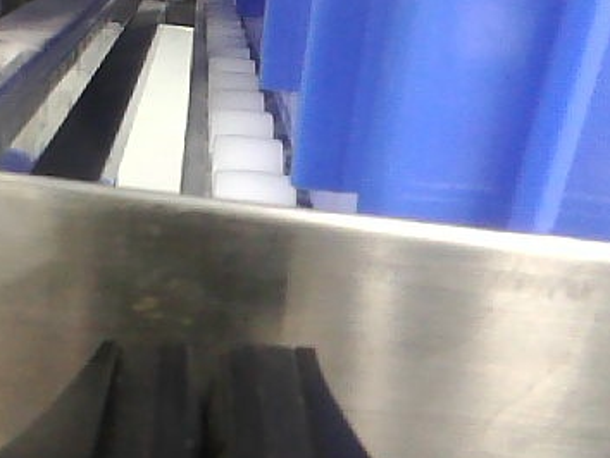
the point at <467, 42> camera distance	17 cm
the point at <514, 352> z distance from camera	15 cm
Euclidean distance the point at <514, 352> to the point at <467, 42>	6 cm
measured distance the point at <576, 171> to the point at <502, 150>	2 cm
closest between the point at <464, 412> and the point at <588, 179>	The point at <464, 412>
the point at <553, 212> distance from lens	18 cm
